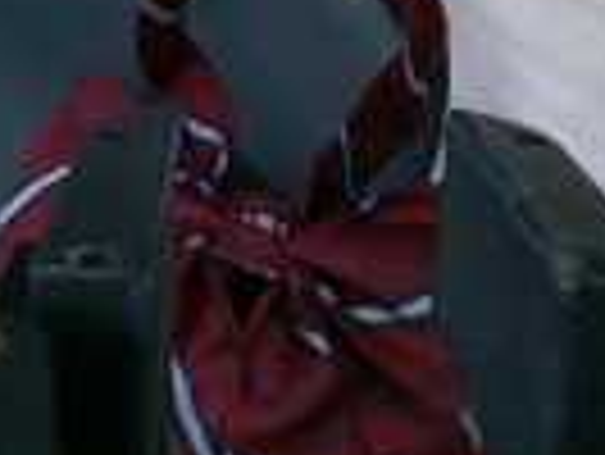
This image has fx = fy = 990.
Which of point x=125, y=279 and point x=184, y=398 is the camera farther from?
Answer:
point x=184, y=398
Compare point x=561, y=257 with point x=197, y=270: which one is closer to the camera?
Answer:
point x=561, y=257
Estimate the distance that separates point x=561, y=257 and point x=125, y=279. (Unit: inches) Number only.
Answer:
1.3
